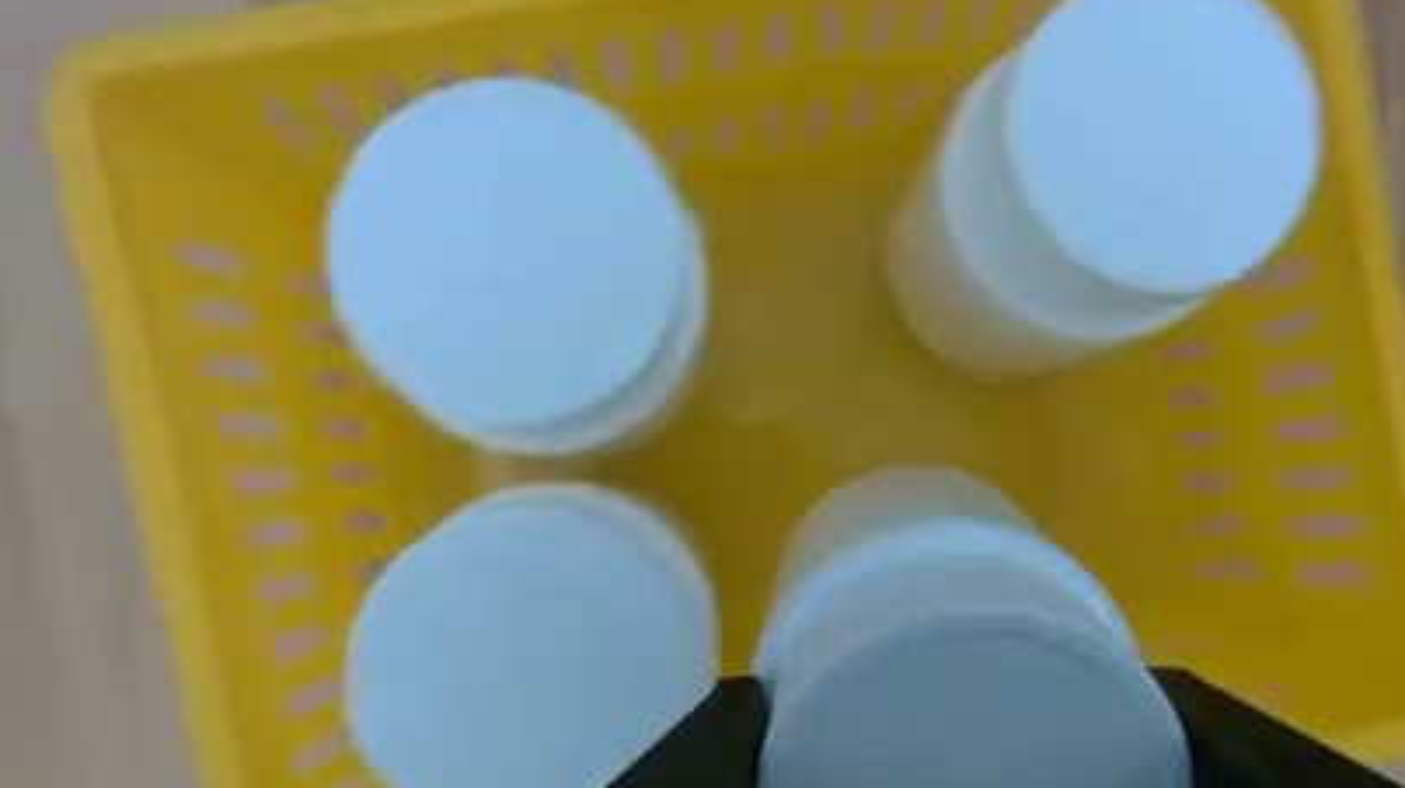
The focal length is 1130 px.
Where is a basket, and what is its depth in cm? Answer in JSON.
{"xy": [1218, 465], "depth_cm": 17.9}
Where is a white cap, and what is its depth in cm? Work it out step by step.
Location: (510, 238)
Edges: (401, 113), (612, 394)
Size in the image = sqrt((612 - 401)^2 + (394 - 113)^2) = 351 px
Real size: about 3.6 cm
Distance from the camera = focal length * real size / size in the image = 1130 * 3.6 / 351 = 11.6 cm
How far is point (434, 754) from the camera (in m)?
0.117
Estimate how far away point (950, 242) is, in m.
0.143
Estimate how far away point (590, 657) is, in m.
0.119
